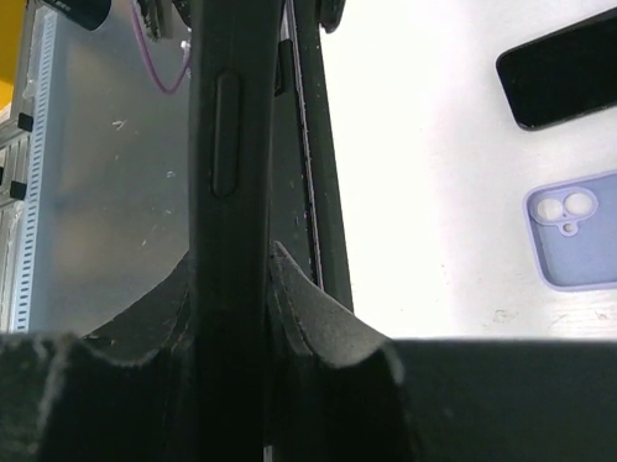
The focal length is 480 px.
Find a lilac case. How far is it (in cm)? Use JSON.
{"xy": [585, 236], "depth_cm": 32.5}
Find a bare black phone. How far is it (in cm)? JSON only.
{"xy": [575, 72], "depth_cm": 34.7}
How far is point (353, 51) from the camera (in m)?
0.47
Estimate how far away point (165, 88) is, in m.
0.61
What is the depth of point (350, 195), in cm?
43.8
